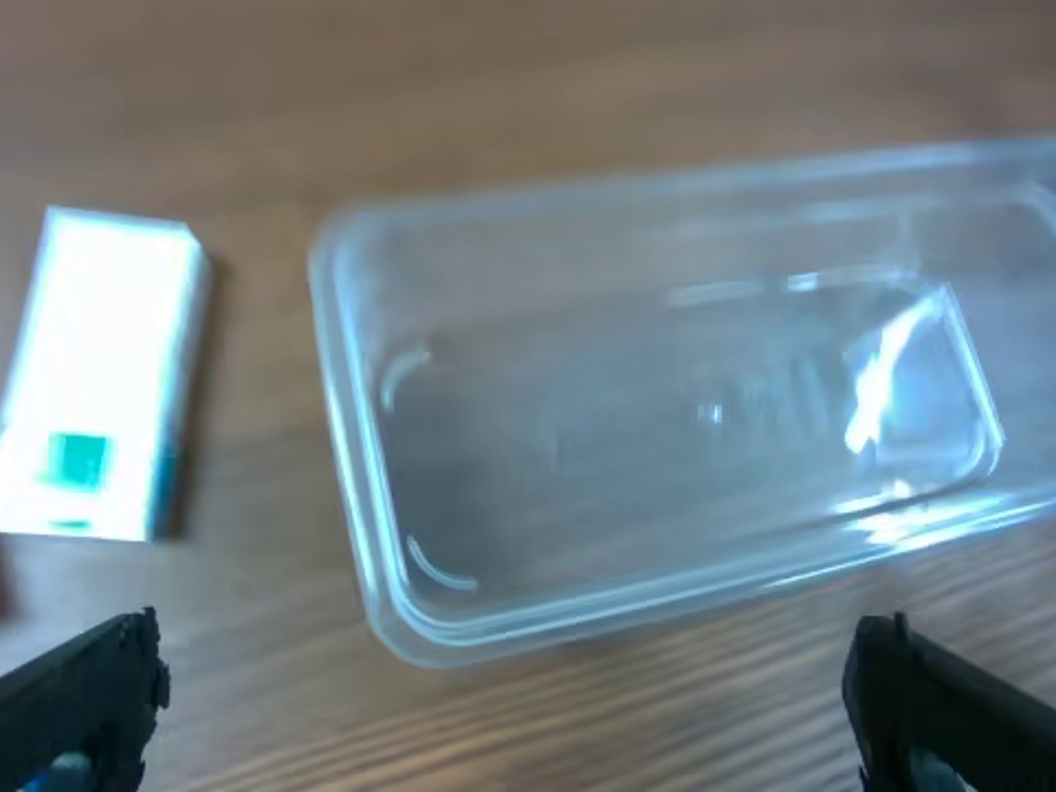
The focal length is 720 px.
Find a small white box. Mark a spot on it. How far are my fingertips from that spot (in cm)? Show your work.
Where the fingertips would meet: pixel (501, 651), depth ≈ 9.5 cm
Small white box: pixel (89, 436), depth ≈ 25.1 cm
Forward = object depth - fingertip depth = 25.1 - 9.5 = 15.6 cm
Right of the fingertips ≈ -14.8 cm
Down from the fingertips ≈ -2.0 cm
Distance = √(forward² + right² + down²) = √(15.6² + (-14.8)² + (-2.0)²) = 21.6 cm
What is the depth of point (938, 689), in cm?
7.5
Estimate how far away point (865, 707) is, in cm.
9.0
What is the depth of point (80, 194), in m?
0.301
